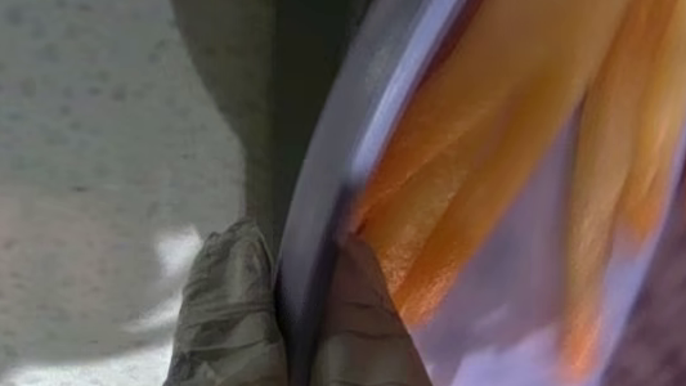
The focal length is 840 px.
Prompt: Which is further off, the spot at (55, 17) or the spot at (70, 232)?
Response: The spot at (70, 232).

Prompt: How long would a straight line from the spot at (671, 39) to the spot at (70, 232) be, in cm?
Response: Roughly 14 cm.

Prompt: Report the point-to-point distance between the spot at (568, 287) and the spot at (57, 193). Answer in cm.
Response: Roughly 12 cm.

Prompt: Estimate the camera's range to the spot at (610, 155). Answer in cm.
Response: Roughly 18 cm.

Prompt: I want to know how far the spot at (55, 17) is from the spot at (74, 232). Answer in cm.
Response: Roughly 5 cm.

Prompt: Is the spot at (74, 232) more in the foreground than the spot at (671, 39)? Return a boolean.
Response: False

